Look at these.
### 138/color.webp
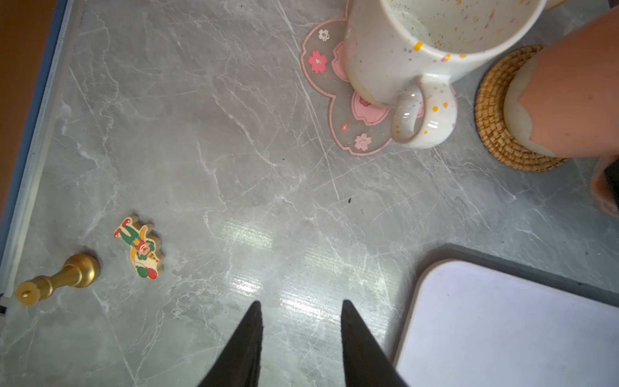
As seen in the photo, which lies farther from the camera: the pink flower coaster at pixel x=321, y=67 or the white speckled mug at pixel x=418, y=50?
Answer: The more distant is the pink flower coaster.
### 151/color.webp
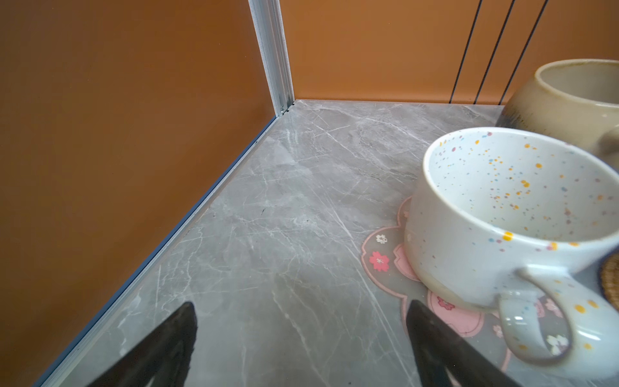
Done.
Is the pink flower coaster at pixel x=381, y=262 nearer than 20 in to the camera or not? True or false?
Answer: True.
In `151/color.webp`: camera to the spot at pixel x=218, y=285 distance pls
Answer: Around 8.2 in.
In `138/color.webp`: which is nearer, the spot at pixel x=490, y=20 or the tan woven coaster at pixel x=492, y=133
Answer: I'd say the spot at pixel x=490, y=20.
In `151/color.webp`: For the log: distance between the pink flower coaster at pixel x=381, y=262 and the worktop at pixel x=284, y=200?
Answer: My estimate is 5.1 in.
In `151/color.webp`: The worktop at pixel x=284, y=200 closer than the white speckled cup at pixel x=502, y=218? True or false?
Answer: False.
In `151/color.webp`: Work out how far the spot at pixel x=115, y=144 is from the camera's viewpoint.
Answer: Roughly 9.4 in.
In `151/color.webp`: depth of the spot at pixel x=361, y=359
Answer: Its depth is about 6.0 in.
